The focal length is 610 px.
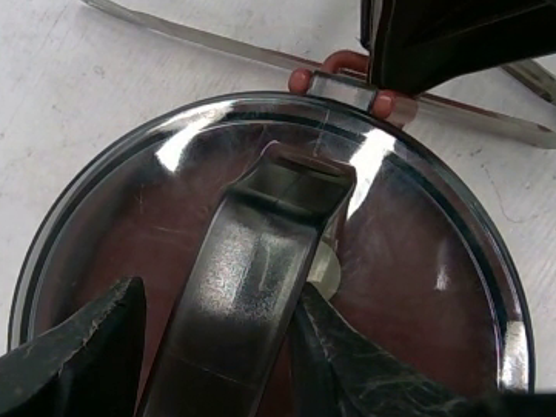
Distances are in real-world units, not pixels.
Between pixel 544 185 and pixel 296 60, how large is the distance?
0.434 ft

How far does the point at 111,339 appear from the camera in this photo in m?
0.11

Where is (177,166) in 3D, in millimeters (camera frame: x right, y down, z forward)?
(-27, -11, 164)

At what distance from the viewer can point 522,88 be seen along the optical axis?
0.982ft

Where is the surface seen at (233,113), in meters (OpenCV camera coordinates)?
(-0.012, -0.025, 0.162)

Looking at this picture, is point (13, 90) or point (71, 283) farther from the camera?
point (13, 90)

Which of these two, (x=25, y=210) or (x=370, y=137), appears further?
(x=25, y=210)

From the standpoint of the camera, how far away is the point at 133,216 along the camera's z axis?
0.17 metres

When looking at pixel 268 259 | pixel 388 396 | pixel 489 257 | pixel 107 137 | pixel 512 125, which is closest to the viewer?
pixel 388 396

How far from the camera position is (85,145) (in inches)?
13.11

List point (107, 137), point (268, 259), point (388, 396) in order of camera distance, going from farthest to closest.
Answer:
1. point (107, 137)
2. point (268, 259)
3. point (388, 396)

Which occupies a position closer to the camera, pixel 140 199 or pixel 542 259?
pixel 140 199

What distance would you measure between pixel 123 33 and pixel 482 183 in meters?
0.21

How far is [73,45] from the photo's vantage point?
1.111 ft

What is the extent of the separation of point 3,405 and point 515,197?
27.1cm

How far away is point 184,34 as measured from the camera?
320 mm

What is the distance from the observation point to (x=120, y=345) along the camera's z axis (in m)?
0.12

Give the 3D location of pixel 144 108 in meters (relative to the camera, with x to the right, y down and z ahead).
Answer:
(-0.074, -0.055, 0.329)

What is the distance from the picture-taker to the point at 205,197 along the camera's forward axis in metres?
0.16

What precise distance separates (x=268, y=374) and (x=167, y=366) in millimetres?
21

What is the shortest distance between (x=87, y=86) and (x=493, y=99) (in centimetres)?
21.5

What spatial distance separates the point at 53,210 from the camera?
0.17 meters
